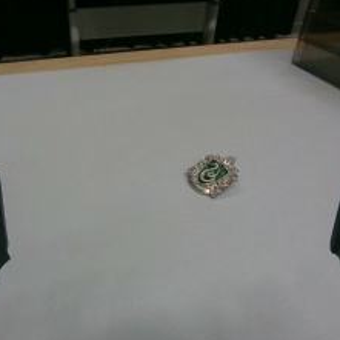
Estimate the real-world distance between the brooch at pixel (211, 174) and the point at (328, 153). Just about 12.5 centimetres.
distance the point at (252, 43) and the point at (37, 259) My estimate is 54.5 centimetres.
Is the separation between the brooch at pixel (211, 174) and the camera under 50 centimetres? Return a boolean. True
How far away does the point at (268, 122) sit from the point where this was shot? 35.6 centimetres or so.
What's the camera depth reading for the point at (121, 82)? Estimated at 40.9 centimetres.
